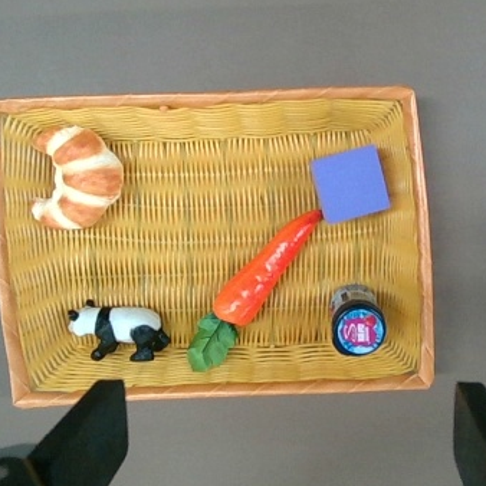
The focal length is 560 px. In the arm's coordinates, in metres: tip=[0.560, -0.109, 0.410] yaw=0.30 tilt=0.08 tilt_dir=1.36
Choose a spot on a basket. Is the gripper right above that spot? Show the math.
Basket: pixel (216, 161)
Where the gripper would land: (300, 259)
Gap right in the image ~ -0.084 m
Gap up in the image ~ 0.101 m
Image right, in the arm's axes = (cos(yaw), sin(yaw)) = (cos(0.30), sin(0.30)) = (0.955, 0.296)
Image up, in the arm's axes = (-sin(yaw), cos(yaw)) = (-0.296, 0.955)
Move = gap right * image right + gap up * image up = -0.084 * (0.955, 0.296) + 0.101 * (-0.296, 0.955) = (-0.110, 0.072) m
New position = tip + move = (0.560, -0.109) + (-0.110, 0.072) = (0.450, -0.037) m
Distance to move = sqrt((-0.110)**2 + 0.072**2) = 0.131 m
Lined up (within 0.02 m)? 0.131 >= 0.02, so no
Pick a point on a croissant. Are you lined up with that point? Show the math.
Croissant: pixel (88, 170)
Where the gripper would land: (300, 259)
Gap right in the image ~ -0.195 m
Gap up in the image ~ 0.092 m
Image right, in the arm's axes = (cos(yaw), sin(yaw)) = (cos(0.30), sin(0.30)) = (0.955, 0.296)
Image up, in the arm's axes = (-sin(yaw), cos(yaw)) = (-0.296, 0.955)
Move = gap right * image right + gap up * image up = -0.195 * (0.955, 0.296) + 0.092 * (-0.296, 0.955) = (-0.213, 0.030) m
New position = tip + move = (0.560, -0.109) + (-0.213, 0.030) = (0.347, -0.079) m
Distance to move = sqrt((-0.213)**2 + 0.030**2) = 0.215 m
Lined up (within 0.02 m)? 0.215 >= 0.02, so no
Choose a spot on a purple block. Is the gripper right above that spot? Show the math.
Purple block: pixel (351, 187)
Where the gripper would land: (300, 259)
Gap right in the image ~ 0.048 m
Gap up in the image ~ 0.071 m
Image right, in the arm's axes = (cos(yaw), sin(yaw)) = (cos(0.30), sin(0.30)) = (0.955, 0.296)
Image up, in the arm's axes = (-sin(yaw), cos(yaw)) = (-0.296, 0.955)
Move = gap right * image right + gap up * image up = 0.048 * (0.955, 0.296) + 0.071 * (-0.296, 0.955) = (0.025, 0.082) m
New position = tip + move = (0.560, -0.109) + (0.025, 0.082) = (0.585, -0.027) m
Distance to move = sqrt(0.025**2 + 0.082**2) = 0.086 m
Lined up (within 0.02 m)? 0.086 >= 0.02, so no
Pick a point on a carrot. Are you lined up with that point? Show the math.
Carrot: pixel (242, 298)
Where the gripper would land: (300, 259)
Gap right in the image ~ -0.056 m
Gap up in the image ~ -0.033 m
Image right, in the arm's axes = (cos(yaw), sin(yaw)) = (cos(0.30), sin(0.30)) = (0.955, 0.296)
Image up, in the arm's axes = (-sin(yaw), cos(yaw)) = (-0.296, 0.955)
Move = gap right * image right + gap up * image up = -0.056 * (0.955, 0.296) + (-0.033) * (-0.296, 0.955) = (-0.044, -0.048) m
New position = tip + move = (0.560, -0.109) + (-0.044, -0.048) = (0.516, -0.157) m
Distance to move = sqrt((-0.044)**2 + (-0.048)**2) = 0.065 m
Lined up (within 0.02 m)? 0.065 >= 0.02, so no
